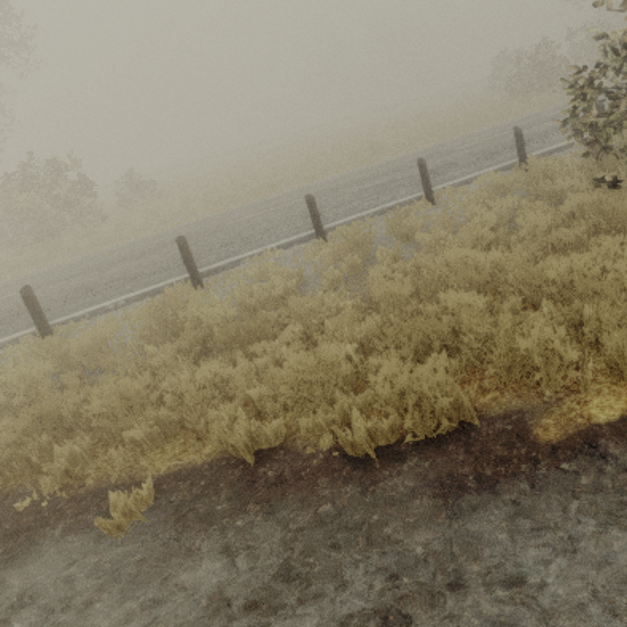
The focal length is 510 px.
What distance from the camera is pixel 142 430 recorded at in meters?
5.58

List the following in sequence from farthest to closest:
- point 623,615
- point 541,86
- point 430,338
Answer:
1. point 541,86
2. point 430,338
3. point 623,615

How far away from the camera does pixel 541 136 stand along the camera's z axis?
13476 millimetres

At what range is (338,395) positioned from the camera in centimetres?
500

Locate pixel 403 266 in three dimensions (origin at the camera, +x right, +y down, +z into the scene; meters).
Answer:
(1.36, -0.72, 7.39)

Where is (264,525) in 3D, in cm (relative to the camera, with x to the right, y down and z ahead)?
(-34, 160, 424)

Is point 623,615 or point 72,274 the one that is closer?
point 623,615

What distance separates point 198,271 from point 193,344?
292 centimetres

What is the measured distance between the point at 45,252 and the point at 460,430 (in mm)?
19360

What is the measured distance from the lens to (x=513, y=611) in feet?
9.82

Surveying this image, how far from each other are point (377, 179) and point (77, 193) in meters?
12.9

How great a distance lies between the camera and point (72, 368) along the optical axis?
7848 mm

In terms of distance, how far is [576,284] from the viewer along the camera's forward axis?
4924 mm

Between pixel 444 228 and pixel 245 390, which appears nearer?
pixel 245 390

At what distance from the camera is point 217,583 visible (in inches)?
155

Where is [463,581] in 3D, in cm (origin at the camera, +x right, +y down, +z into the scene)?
(94, 162, 325)

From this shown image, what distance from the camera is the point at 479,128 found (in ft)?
68.2

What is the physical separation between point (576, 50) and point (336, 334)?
102ft

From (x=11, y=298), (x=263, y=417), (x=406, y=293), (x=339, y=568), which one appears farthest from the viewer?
(x=11, y=298)

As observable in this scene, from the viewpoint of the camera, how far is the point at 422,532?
3.66 meters

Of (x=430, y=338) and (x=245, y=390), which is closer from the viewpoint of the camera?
(x=430, y=338)
